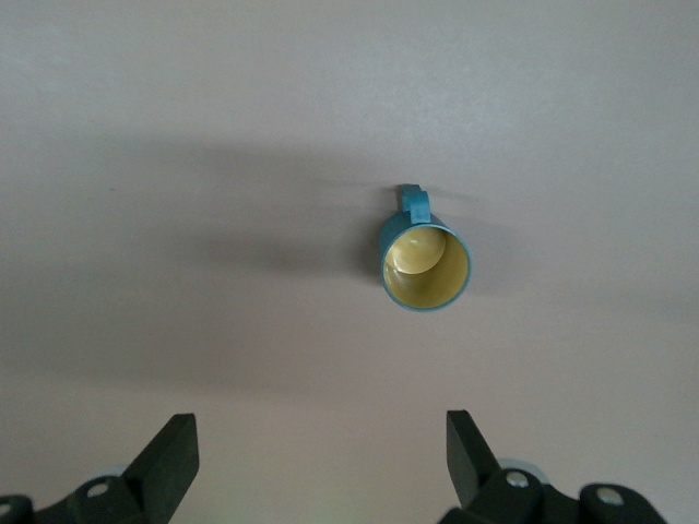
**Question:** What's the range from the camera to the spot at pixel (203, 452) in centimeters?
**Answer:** ~56.4 cm

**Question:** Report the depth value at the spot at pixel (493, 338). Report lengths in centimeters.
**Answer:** ~50.2 cm

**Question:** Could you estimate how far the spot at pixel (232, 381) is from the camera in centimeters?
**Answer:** ~53.2 cm

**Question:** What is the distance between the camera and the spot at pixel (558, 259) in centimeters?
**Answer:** ~47.0 cm

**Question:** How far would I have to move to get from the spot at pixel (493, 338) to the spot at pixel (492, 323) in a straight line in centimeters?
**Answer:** ~2.0 cm

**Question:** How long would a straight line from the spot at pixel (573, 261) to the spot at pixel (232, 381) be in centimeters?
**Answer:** ~43.2 cm

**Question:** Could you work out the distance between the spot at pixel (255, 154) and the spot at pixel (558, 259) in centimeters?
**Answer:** ~35.1 cm

